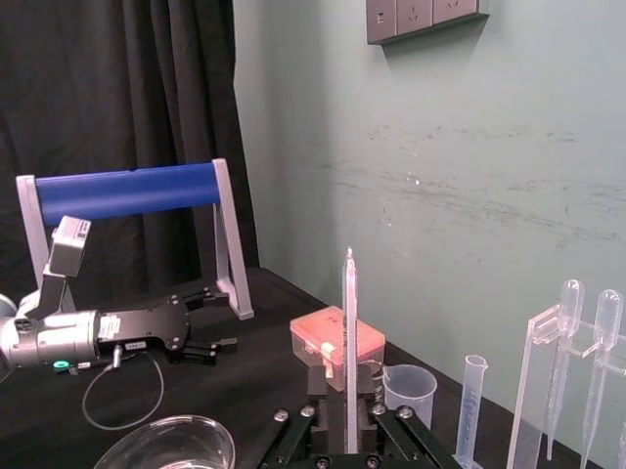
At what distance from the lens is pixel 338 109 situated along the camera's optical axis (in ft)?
3.288

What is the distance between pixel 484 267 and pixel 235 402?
0.520 m

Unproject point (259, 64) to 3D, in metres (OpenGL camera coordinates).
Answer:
(-0.193, 0.594, -1.294)

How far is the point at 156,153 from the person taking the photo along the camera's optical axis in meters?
1.081

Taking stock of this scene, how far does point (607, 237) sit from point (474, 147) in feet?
0.855

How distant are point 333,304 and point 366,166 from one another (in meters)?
0.480

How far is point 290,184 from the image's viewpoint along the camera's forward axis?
1291mm

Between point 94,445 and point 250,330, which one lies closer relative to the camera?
point 94,445

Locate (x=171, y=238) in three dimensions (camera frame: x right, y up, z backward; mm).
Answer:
(-429, 6, -1135)

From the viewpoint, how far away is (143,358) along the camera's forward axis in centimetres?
58.9

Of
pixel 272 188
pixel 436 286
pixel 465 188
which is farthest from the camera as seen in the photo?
pixel 272 188

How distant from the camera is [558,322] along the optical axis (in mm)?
284

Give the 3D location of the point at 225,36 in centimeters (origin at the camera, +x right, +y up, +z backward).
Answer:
(-22.7, 50.8, -95.0)

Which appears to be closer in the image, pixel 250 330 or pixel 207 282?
pixel 250 330

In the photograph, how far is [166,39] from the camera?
0.947m

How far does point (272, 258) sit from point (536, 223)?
1053 mm

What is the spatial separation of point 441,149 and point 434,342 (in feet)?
1.441

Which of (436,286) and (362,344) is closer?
(362,344)

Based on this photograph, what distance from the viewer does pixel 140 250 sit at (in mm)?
1166

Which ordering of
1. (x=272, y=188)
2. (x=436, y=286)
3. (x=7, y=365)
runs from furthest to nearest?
1. (x=272, y=188)
2. (x=436, y=286)
3. (x=7, y=365)

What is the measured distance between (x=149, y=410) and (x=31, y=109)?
1039 millimetres

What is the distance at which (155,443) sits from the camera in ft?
0.970

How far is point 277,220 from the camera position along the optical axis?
143.2 cm
